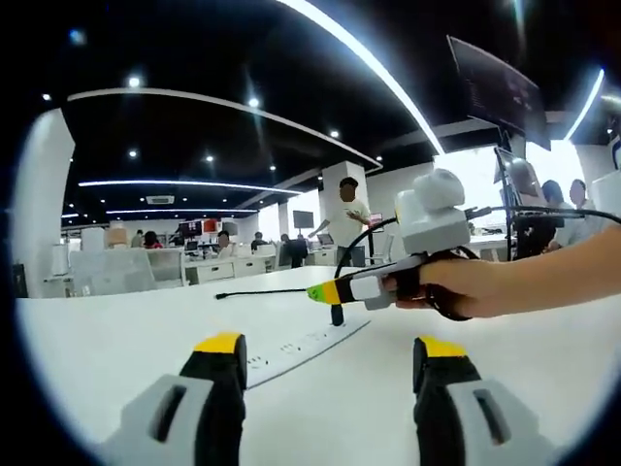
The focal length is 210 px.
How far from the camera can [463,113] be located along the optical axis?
2.43 m

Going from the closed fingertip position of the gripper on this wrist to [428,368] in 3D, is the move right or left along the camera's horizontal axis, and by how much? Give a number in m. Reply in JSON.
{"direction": "right", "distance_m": 0.059}

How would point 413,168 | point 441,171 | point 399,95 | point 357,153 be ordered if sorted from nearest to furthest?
point 441,171
point 399,95
point 357,153
point 413,168

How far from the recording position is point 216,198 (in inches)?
224.78

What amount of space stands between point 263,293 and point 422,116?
311.8 cm

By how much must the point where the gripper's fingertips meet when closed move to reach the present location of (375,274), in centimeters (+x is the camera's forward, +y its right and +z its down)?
(6.3, 5.1, -1.7)

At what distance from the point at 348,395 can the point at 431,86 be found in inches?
129.39

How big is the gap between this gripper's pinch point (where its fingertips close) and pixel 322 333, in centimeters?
14.0

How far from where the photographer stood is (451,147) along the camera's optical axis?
3.64 m

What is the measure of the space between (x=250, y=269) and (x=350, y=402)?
7.357 feet

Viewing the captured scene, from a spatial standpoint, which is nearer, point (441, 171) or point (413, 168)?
point (441, 171)

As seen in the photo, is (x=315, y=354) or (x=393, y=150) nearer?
(x=315, y=354)

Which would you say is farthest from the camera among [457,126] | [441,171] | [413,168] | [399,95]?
[413,168]

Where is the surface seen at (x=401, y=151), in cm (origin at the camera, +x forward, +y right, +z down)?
(422.3, 176.8, -201.9)

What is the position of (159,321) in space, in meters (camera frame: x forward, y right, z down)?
(0.255, -0.298, 0.149)

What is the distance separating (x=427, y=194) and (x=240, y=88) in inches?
114.81

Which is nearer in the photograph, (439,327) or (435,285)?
(435,285)

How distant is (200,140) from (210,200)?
125.20 inches

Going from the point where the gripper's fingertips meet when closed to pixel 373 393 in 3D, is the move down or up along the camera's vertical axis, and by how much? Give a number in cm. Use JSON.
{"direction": "down", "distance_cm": 7.0}

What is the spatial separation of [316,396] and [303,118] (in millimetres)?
3563

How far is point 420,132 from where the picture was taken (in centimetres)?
333.1

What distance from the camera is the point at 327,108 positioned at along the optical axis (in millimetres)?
2739

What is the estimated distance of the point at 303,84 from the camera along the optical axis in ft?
7.06

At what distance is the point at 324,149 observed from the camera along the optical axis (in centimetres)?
412.0

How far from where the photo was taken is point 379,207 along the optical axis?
553.8 centimetres

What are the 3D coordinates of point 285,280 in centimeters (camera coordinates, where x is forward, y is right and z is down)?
(67.6, -13.3, 13.9)

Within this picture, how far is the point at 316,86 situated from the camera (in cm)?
221.6
